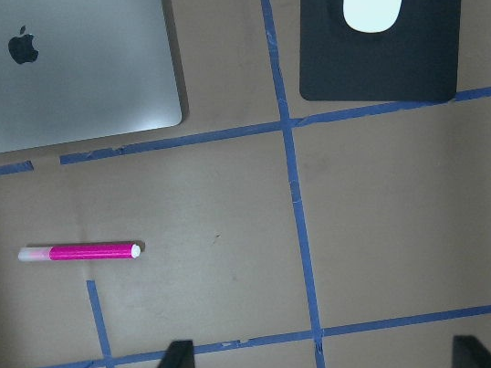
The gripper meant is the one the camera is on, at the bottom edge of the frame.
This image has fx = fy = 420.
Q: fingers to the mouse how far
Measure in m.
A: 0.372
